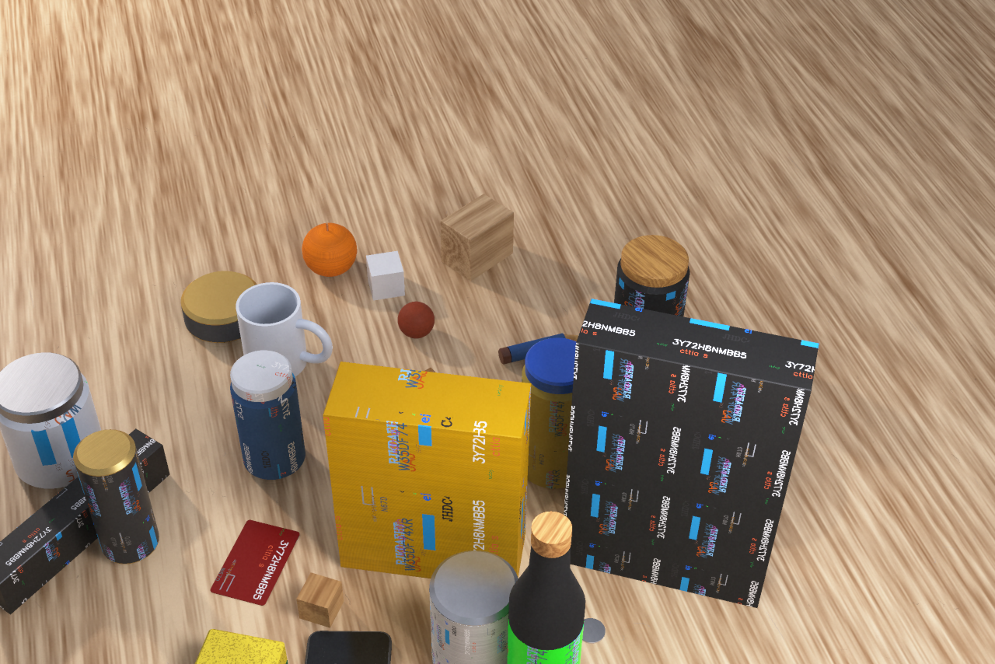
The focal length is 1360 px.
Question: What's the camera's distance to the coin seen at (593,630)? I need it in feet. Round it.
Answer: The range from the camera to the coin seen at (593,630) is 4 ft.

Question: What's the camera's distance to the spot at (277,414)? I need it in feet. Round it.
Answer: In this image, the depth of the spot at (277,414) is roughly 4 ft.

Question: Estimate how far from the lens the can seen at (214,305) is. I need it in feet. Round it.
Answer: The z-distance from the camera to the can seen at (214,305) is 5 ft.

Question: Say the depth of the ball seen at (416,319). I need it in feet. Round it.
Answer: Looking through the camera, the ball seen at (416,319) is about 5 ft away.

